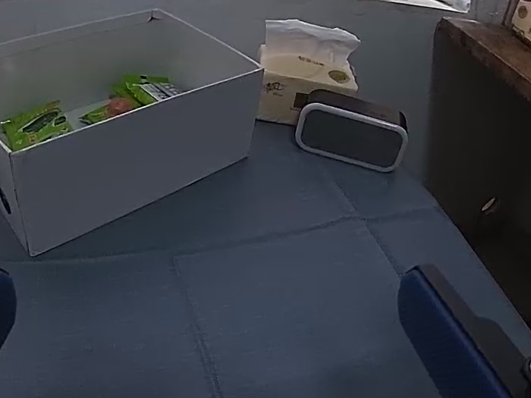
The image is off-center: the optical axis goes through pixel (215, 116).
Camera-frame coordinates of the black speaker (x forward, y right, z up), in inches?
21.7, 6.7, 0.3
